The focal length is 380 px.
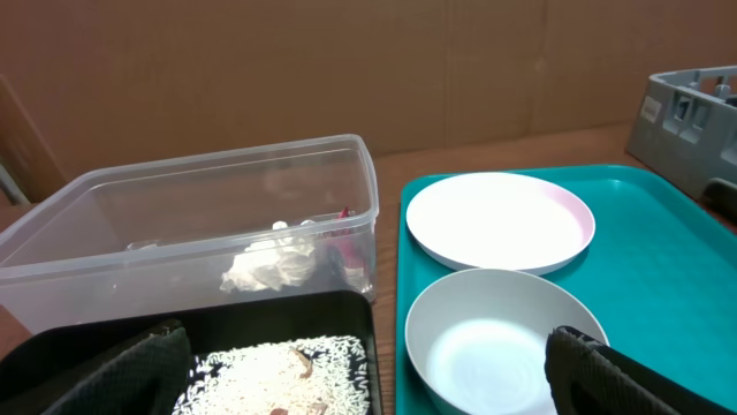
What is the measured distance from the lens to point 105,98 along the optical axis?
54.6 cm

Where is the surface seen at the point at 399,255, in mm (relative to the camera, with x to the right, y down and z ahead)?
(29, 45, 366)

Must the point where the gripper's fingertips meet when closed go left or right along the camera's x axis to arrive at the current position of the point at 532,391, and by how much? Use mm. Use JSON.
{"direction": "right", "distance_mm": 106}

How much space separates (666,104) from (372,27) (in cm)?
39.1

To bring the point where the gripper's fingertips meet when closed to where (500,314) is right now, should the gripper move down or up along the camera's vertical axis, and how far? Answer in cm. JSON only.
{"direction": "down", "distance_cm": 4.4}

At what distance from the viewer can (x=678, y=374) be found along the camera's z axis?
245 mm

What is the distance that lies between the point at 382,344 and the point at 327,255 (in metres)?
0.083

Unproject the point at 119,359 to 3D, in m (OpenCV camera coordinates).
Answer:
(-0.048, 0.029, 0.070)

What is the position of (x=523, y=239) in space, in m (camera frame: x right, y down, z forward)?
(0.156, 0.031, 0.378)

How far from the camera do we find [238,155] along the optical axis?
0.415 m

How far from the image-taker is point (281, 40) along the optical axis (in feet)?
1.701

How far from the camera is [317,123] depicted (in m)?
0.585

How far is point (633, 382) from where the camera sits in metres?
0.066

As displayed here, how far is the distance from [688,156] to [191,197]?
0.586 m

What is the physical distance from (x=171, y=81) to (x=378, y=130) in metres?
0.313

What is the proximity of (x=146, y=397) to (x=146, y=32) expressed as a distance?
1.861 ft

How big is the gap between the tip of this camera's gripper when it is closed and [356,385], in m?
0.187

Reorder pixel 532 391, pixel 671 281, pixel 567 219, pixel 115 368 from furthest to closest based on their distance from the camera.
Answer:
pixel 567 219 → pixel 671 281 → pixel 532 391 → pixel 115 368

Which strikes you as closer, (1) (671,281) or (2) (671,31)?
(1) (671,281)

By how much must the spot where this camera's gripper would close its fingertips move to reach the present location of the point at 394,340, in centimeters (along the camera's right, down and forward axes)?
(2.0, 7.0, 19.9)

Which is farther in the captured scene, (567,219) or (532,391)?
(567,219)

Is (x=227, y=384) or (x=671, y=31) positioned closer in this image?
(x=227, y=384)

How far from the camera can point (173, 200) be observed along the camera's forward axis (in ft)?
1.416

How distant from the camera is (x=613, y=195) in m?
0.435

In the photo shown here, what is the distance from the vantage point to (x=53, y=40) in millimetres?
503

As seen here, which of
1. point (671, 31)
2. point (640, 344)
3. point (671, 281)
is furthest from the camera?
point (671, 31)

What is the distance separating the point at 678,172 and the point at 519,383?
0.383 m
